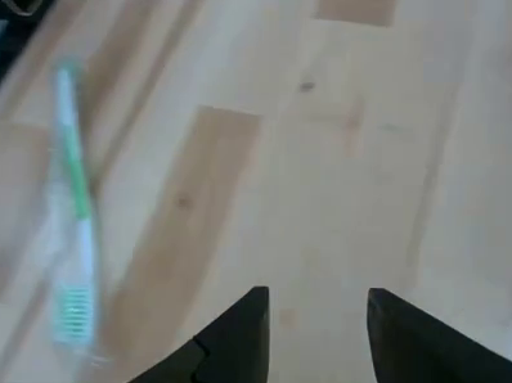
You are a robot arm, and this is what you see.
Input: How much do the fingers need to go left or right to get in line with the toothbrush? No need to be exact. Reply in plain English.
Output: Lining my fingers up with the toothbrush takes a sideways move of 11cm to the left.
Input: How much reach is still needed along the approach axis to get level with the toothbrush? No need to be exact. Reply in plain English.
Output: The forward distance from the fingertips along the gripper's pointing direction to the toothbrush is 9cm.
